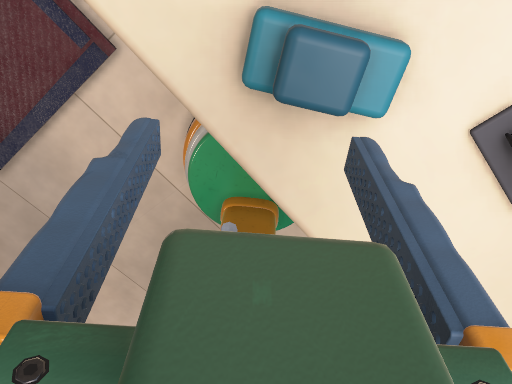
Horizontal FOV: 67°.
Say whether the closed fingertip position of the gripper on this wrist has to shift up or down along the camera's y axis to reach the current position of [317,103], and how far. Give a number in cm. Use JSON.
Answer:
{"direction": "up", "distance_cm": 3.8}

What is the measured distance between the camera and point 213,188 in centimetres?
103.7

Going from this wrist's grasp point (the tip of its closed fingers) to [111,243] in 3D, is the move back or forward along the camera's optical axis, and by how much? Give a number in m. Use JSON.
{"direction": "back", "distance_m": 0.060}

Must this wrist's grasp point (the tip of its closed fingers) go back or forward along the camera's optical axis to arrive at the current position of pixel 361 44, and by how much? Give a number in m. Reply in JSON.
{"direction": "forward", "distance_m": 0.069}

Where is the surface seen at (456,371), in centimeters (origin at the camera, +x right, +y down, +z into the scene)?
(3.2, 2.8, 6.1)

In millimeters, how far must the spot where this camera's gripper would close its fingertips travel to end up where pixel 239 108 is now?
147

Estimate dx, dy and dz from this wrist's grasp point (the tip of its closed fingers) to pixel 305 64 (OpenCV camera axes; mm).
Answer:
(31, -59, 73)

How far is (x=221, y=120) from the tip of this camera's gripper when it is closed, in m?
0.15

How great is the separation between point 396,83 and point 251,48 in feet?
0.34

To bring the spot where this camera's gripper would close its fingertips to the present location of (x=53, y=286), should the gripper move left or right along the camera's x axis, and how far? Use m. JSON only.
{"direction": "left", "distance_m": 0.042}

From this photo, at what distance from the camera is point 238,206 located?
1.02 meters

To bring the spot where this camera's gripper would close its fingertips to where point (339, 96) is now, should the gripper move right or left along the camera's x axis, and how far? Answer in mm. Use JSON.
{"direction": "right", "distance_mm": 55}

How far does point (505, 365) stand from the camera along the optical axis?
0.06 metres

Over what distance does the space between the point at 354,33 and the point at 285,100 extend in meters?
0.06

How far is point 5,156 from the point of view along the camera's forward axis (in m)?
1.22

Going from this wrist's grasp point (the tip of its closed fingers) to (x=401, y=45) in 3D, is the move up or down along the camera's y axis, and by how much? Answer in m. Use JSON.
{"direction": "up", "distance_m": 0.077}

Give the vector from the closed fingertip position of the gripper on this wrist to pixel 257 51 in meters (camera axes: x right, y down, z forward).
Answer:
(0.001, -0.074, 0.092)

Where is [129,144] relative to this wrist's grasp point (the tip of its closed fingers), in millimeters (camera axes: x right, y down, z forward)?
(-45, 3, -30)

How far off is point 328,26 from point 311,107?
0.05 m

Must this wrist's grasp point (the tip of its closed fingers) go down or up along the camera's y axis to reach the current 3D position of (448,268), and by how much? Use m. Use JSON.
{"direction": "down", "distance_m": 0.039}
